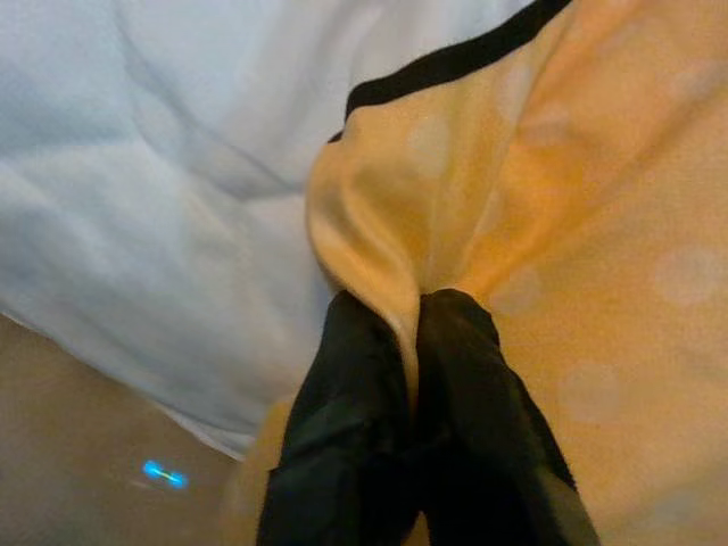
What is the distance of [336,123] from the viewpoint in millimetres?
100

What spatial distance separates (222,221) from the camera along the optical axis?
115 millimetres

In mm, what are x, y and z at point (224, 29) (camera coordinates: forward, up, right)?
(109, 57, -33)

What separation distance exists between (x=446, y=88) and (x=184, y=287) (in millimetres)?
75

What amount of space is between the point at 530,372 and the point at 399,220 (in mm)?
42

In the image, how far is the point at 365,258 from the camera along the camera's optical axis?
81 mm

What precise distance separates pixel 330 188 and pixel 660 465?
0.083 m

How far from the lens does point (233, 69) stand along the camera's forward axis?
10.6 centimetres

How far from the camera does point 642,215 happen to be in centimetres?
9.2

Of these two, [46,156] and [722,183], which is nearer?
[722,183]

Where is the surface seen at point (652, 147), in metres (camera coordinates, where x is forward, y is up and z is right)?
(0.092, 0.025, 0.058)

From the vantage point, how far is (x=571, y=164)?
3.72 inches

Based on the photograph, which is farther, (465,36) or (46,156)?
(46,156)

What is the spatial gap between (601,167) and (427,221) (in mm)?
39

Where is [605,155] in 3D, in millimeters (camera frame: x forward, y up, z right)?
(93, 23, 49)

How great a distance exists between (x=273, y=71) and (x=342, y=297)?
5.7 centimetres

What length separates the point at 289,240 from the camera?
0.108m

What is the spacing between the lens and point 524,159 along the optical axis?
0.095 metres

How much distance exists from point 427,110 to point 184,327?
0.256 feet

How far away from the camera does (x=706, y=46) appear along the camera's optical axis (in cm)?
9.3
